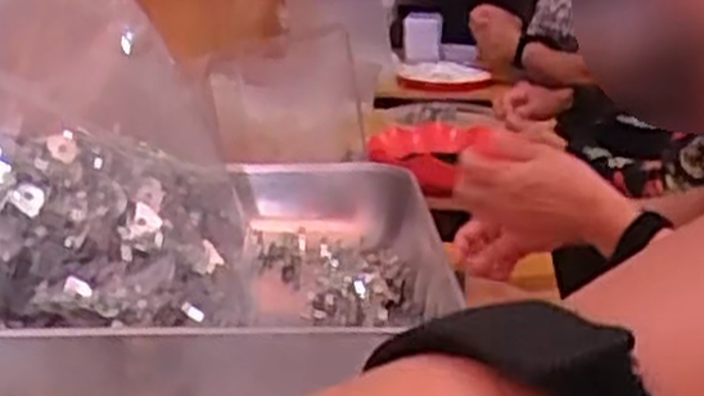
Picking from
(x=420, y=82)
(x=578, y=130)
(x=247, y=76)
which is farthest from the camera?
(x=420, y=82)

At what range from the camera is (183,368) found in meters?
0.354

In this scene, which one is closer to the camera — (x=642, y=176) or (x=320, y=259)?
(x=320, y=259)

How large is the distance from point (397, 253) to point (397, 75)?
2.003 meters

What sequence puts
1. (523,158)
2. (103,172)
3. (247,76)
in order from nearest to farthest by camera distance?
(103,172)
(523,158)
(247,76)

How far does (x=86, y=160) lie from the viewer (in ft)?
1.280

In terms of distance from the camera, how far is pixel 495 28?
2516mm

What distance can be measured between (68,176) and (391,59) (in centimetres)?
233.6

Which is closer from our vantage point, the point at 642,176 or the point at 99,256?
the point at 99,256

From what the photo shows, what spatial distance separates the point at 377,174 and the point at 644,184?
1087mm

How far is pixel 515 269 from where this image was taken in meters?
1.243

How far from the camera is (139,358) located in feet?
1.150

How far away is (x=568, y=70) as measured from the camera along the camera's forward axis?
7.982ft

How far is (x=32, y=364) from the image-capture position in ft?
1.148

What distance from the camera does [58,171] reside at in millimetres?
373

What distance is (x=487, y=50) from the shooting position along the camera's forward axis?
8.749ft

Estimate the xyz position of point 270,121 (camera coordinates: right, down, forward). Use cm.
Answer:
(-12.6, -11.9, 160.8)

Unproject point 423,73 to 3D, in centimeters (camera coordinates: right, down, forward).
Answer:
(17.7, -30.8, 256.0)

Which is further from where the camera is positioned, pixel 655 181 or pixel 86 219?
pixel 655 181

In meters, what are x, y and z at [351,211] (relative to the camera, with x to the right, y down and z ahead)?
(0.000, 0.008, 0.579)

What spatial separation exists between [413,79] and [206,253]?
211.6 cm

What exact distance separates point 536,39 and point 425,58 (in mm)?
443

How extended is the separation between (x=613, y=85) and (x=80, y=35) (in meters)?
1.376
